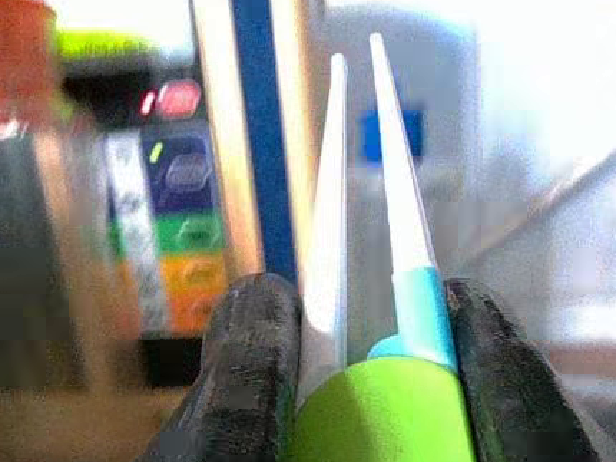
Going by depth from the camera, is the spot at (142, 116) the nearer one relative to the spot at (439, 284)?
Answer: no
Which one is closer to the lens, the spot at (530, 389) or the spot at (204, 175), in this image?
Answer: the spot at (530, 389)
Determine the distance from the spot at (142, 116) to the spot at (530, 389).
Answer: roughly 24.1 cm
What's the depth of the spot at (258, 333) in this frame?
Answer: roughly 7.7 cm
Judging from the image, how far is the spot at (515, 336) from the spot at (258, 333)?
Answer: roughly 3.5 cm
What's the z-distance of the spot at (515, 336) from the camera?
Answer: roughly 7.6 cm
